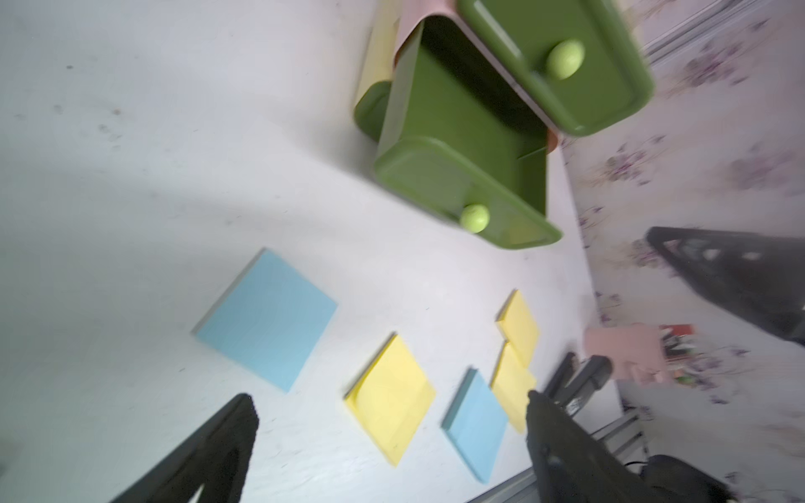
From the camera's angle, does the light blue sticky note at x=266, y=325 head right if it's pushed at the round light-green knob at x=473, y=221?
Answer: yes
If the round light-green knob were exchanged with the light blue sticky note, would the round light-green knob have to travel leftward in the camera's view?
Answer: yes
